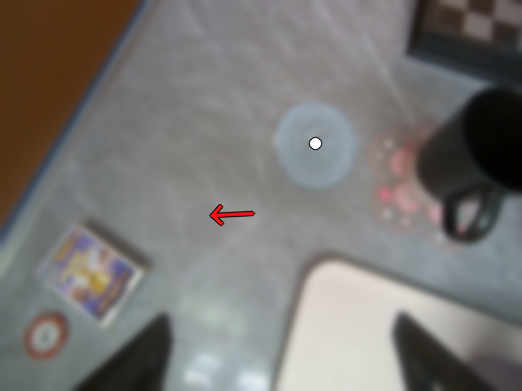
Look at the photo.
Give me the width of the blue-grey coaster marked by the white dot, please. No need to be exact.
roughly 11 centimeters

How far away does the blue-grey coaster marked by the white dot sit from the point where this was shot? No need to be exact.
roughly 28 centimeters

